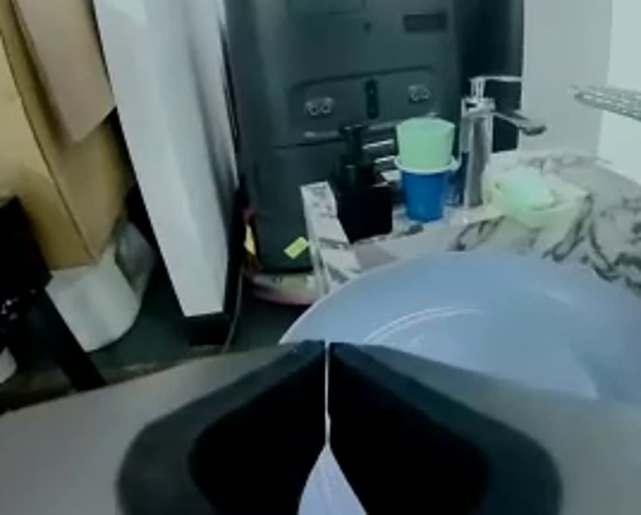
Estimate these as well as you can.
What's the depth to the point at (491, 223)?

The image puts the point at (491, 223) at a depth of 17.5 inches.

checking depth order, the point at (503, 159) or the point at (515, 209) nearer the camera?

Of the point at (515, 209) and the point at (503, 159), the one nearer the lens is the point at (515, 209).

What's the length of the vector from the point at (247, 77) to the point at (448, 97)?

The distance from the point at (247, 77) to the point at (448, 97) is 18.6 inches.

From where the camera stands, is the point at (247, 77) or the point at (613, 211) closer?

The point at (247, 77) and the point at (613, 211) differ in depth, and the closer of them is the point at (613, 211).

